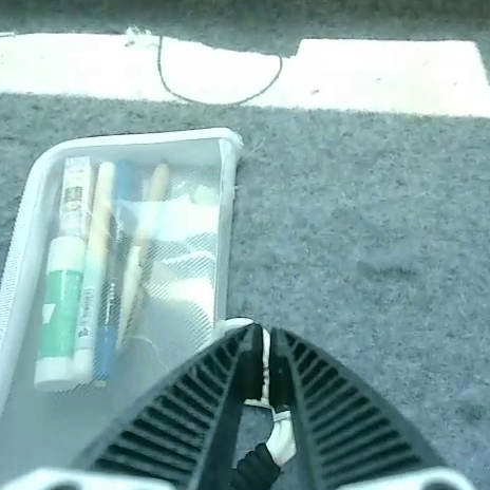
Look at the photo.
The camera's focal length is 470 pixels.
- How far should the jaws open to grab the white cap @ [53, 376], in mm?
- Somewhere near 17 mm.
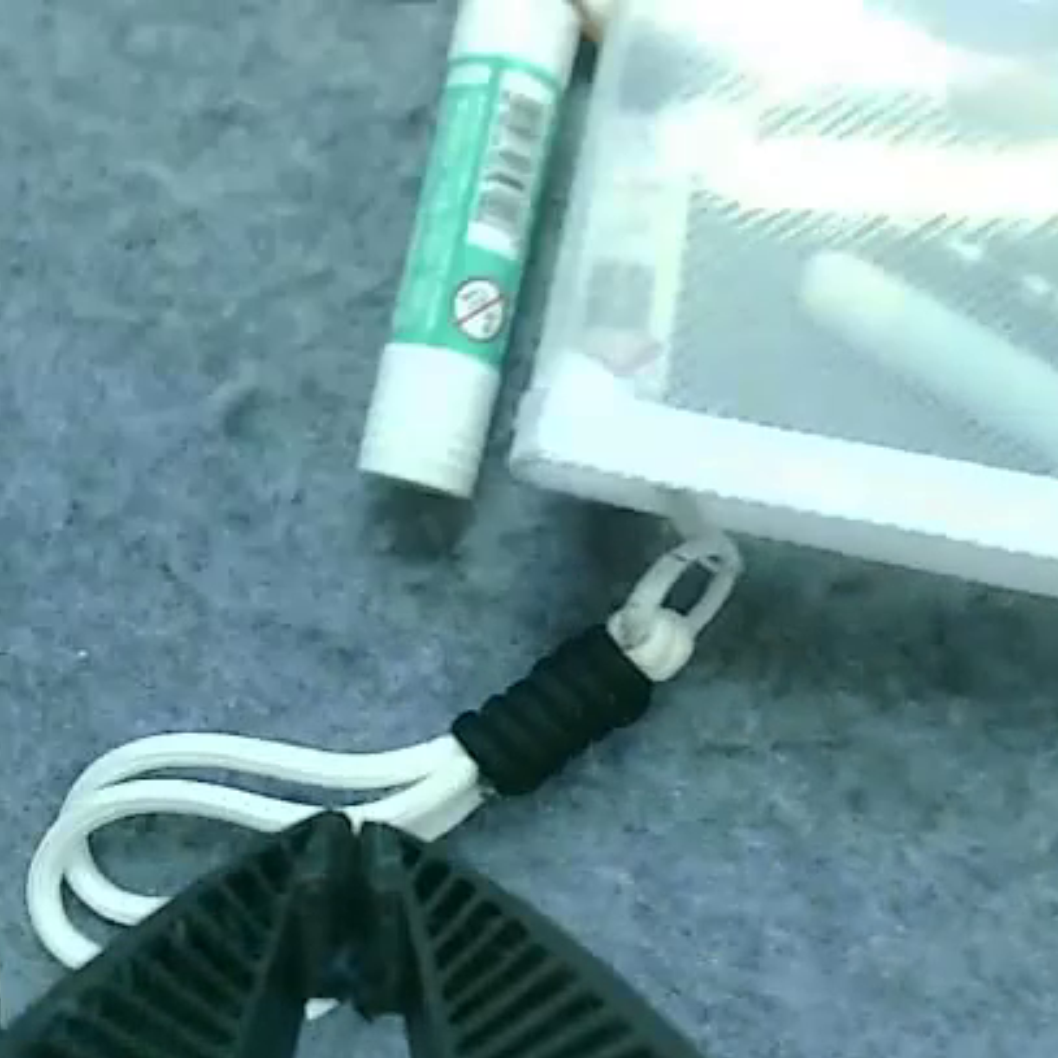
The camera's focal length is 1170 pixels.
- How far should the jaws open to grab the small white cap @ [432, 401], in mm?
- Somewhere near 19 mm.
